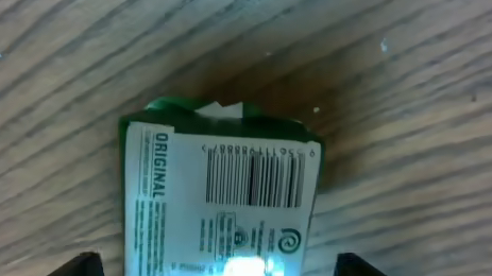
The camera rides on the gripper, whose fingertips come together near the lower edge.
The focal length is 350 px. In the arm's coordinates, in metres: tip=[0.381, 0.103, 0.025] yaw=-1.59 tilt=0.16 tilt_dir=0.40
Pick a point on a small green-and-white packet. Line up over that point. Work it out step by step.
Small green-and-white packet: at (216, 226)
Where the gripper would land: (211, 272)
Error right in the image ≈ 0.002 m
Error up in the image ≈ 0.016 m
Image right, in the arm's axes = (cos(yaw), sin(yaw)) = (cos(-1.59), sin(-1.59)) = (-0.019, -1.000)
Image up, in the arm's axes = (-sin(yaw), cos(yaw)) = (1.000, -0.019)
Move = error right × image right + error up × image up = 0.002 × (-0.019, -1.000) + 0.016 × (1.000, -0.019) = (0.016, -0.002) m
Target = tip + move = (0.381, 0.103) + (0.016, -0.002) = (0.397, 0.101) m
Distance to move = √(0.016² + (-0.002)²) = 0.016 m
Already lined up (within 0.02 m)? 0.016 < 0.02, so yes
